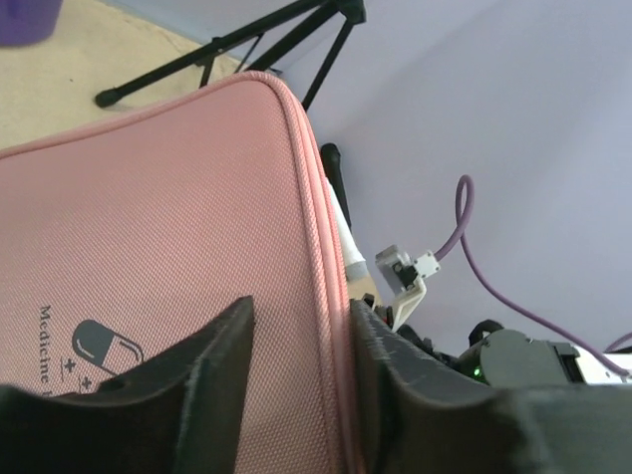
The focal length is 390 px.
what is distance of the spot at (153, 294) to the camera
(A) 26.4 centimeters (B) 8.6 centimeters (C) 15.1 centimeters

(C) 15.1 centimeters

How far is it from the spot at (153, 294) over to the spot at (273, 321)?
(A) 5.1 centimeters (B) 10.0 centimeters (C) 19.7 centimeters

(A) 5.1 centimeters

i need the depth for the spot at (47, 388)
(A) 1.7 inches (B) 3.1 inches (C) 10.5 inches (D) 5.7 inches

(D) 5.7 inches

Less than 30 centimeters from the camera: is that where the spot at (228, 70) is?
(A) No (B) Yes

(A) No

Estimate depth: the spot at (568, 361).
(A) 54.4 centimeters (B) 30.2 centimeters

(B) 30.2 centimeters

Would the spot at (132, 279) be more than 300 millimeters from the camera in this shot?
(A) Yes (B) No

(B) No

